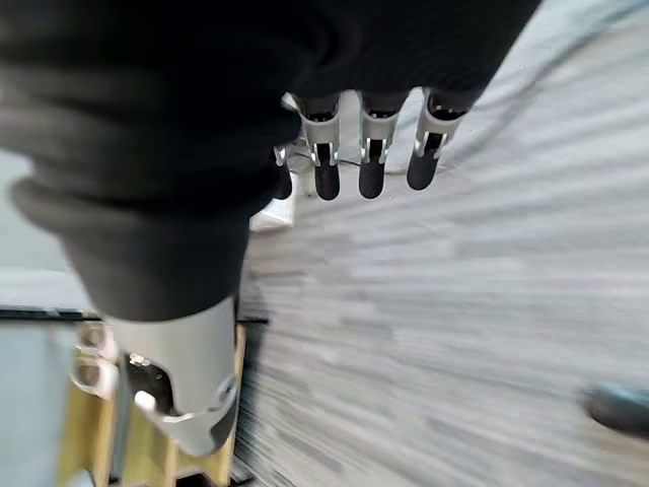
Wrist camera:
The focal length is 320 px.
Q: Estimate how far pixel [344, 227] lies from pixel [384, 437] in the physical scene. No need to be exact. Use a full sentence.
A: In the real scene, pixel [384, 437] and pixel [344, 227] are separated by 53 cm, point to point.
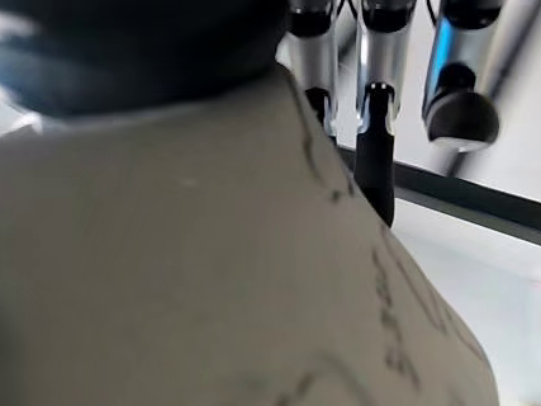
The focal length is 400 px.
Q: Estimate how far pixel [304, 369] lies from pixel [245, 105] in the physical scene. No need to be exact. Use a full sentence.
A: In the real scene, pixel [245, 105] and pixel [304, 369] are separated by 4 cm, point to point.
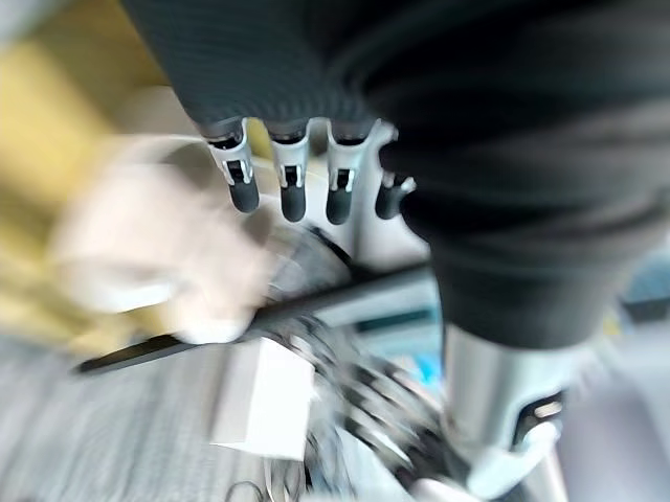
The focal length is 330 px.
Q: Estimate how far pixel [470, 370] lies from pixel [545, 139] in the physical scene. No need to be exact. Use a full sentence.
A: In the real scene, pixel [545, 139] and pixel [470, 370] are separated by 12 cm, point to point.
